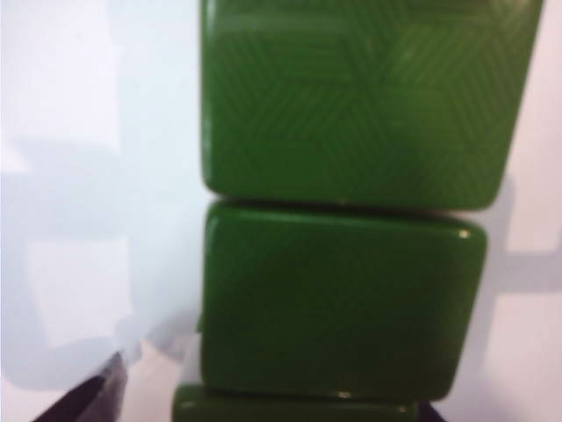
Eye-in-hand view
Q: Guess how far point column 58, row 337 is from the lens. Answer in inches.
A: 4.6 inches
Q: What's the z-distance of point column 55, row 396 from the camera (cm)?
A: 12.3 centimeters
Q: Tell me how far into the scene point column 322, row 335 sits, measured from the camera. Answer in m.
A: 0.066 meters
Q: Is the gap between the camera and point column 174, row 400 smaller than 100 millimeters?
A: yes
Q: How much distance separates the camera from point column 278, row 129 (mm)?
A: 55 millimeters
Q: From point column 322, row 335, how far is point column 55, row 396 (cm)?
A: 10.2 centimeters
